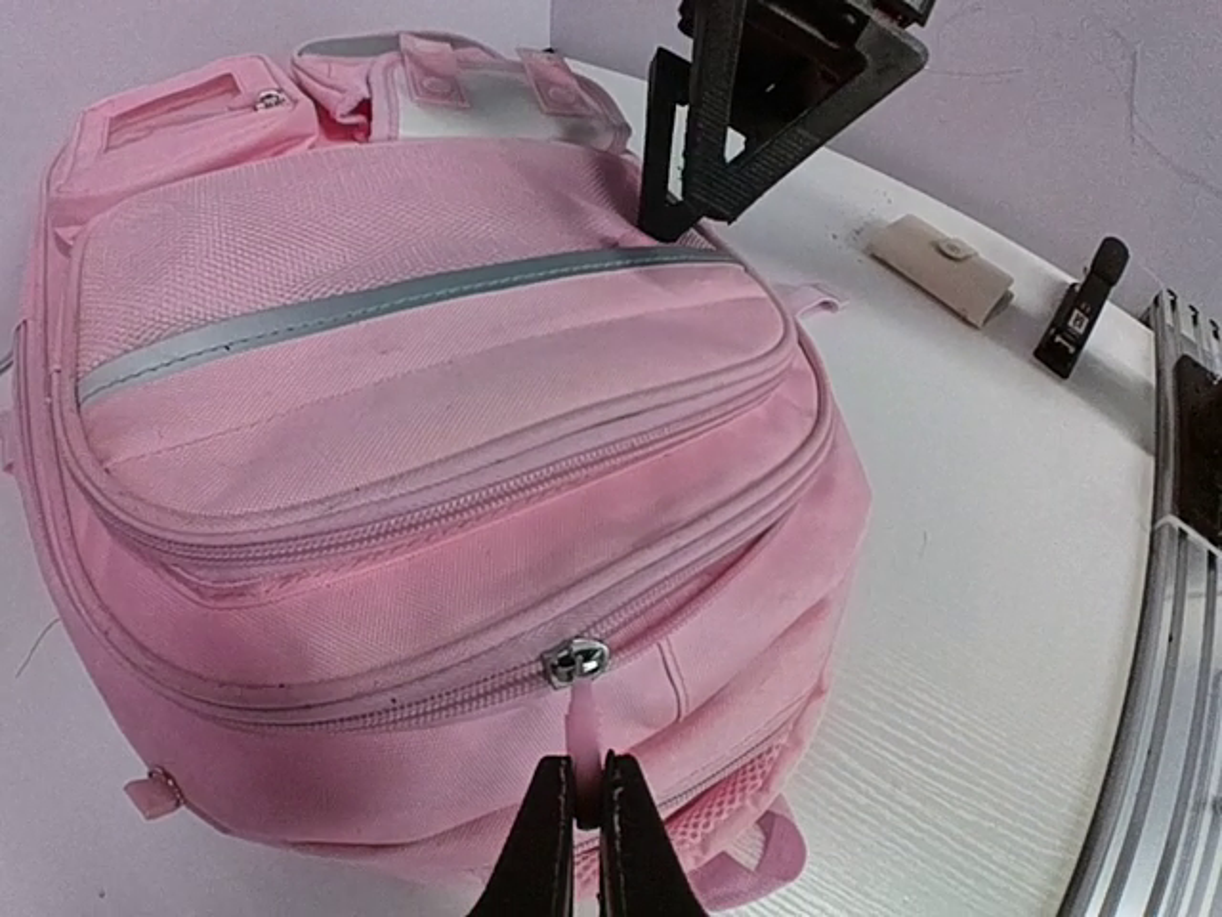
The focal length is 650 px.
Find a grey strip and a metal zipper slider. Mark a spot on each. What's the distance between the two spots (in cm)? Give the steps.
Grey strip: pixel (235, 335), depth ≈ 13.9 cm
Metal zipper slider: pixel (579, 660), depth ≈ 12.6 cm
Offset across the image ≈ 10.8 cm
Depth offset = 13.9 - 12.6 = 1.3 cm
Total distance = sqrt(offset across the image^2 + depth offset^2) = sqrt(10.8^2 + 1.3^2) = 10.9 cm
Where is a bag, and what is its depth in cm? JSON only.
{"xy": [430, 478], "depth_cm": 12.9}
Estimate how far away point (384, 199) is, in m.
0.189
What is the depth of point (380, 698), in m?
0.111
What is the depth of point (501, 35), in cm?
64.7
